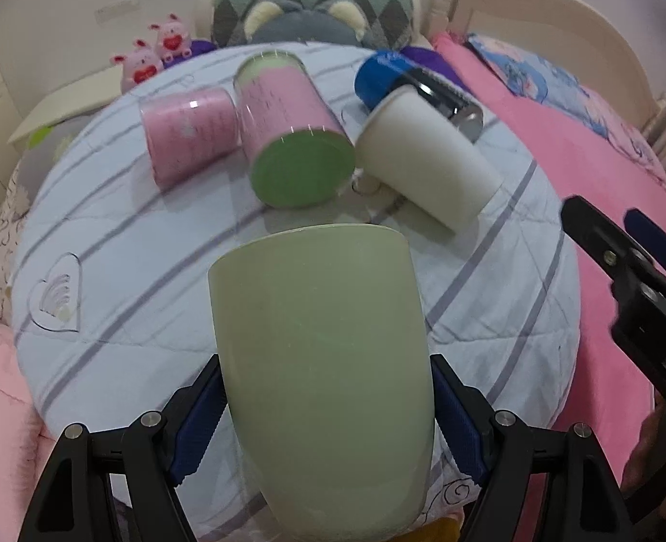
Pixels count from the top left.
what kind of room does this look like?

It looks like a bedroom, with pink bedding and a pale headboard on the right.

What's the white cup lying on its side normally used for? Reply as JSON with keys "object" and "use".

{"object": "white cup", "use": "holding drinks"}

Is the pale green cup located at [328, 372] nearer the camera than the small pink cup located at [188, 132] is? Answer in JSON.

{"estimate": true}

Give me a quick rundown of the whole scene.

A gripper has a pale green cup between its two black jaws, above a round surface with a white striped cover. Behind it are a pink cup, a pink-and-green canister, a white cup on its side and a blue-and-black cylinder. Pink bedding is on the right, and two pink pig figures and a grey plush-looking item are at the back.

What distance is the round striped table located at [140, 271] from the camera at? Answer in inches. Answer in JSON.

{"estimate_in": 6.3}

